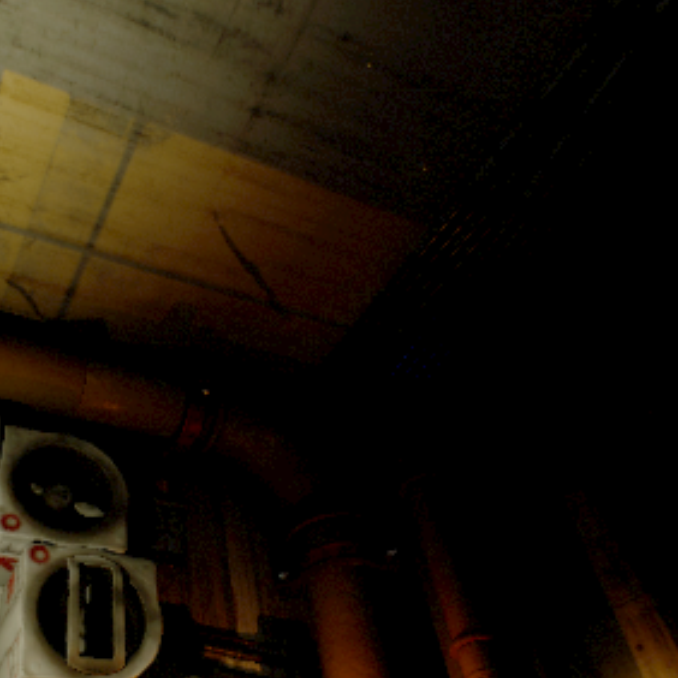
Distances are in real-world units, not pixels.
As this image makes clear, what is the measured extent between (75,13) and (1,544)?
297 cm

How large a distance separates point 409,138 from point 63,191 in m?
2.26

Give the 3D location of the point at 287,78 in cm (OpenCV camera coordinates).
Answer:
(-36, -151, 486)

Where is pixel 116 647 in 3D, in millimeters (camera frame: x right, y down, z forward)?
(-1194, 1667, 3816)

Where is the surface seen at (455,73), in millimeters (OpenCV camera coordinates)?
(620, -1538, 5135)

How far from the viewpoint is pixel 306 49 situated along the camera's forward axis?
4.77 metres

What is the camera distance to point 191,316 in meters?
5.97

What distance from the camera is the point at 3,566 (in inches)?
165

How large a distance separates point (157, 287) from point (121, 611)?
256 cm

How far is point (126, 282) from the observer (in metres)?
5.59

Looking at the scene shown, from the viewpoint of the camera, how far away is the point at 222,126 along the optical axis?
16.3ft

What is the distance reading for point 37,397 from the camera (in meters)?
4.95

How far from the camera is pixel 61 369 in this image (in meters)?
5.02

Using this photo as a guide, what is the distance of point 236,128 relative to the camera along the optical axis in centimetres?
499

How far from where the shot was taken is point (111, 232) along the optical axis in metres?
5.27
